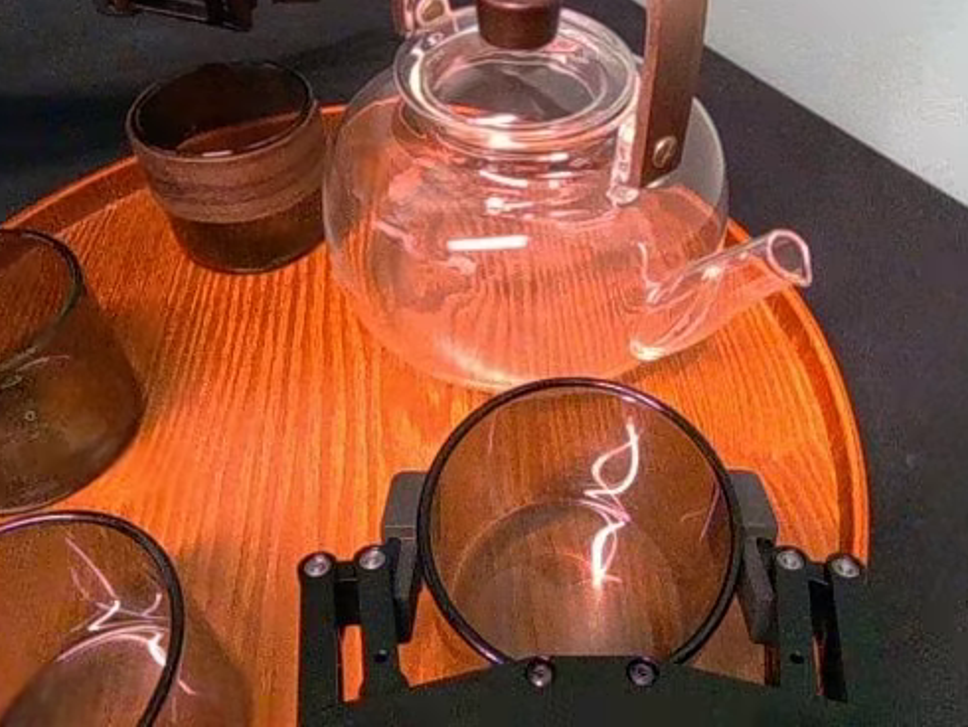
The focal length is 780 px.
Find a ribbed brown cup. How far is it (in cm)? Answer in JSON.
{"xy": [230, 166], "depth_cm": 27.8}
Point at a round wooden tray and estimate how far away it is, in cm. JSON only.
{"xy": [307, 433], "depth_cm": 26.0}
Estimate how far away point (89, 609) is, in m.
0.205
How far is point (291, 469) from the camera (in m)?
0.249
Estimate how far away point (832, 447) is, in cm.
25.5
